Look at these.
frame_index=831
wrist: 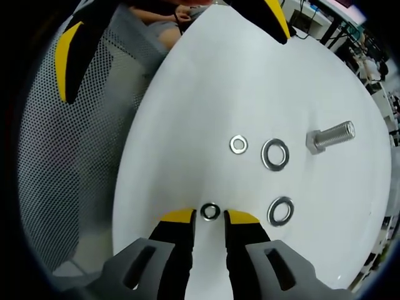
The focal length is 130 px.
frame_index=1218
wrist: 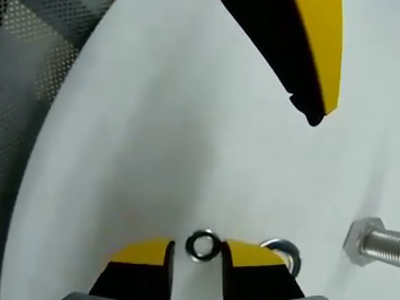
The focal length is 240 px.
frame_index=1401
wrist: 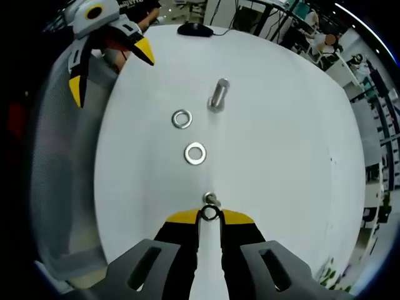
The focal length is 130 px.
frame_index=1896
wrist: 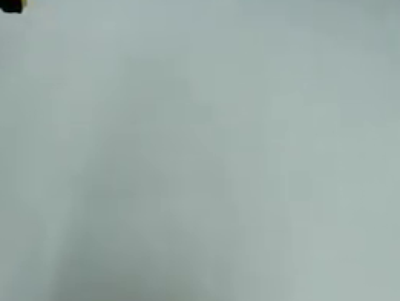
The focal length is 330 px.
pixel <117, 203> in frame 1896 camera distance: 15 centimeters
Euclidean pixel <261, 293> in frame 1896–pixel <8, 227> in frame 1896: 12 centimeters
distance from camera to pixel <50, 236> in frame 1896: 13 centimeters
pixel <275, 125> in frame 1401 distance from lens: 25 centimeters
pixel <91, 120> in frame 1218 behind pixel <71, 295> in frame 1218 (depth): 8 centimeters
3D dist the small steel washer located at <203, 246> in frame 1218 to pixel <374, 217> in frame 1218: 12 centimeters
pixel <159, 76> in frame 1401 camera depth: 24 centimeters
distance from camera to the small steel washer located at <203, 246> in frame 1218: 13 centimeters
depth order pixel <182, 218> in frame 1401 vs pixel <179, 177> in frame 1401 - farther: Pixel <179, 177> in frame 1401
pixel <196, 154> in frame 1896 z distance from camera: 16 centimeters
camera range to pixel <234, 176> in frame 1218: 13 centimeters
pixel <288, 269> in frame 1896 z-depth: 14 centimeters
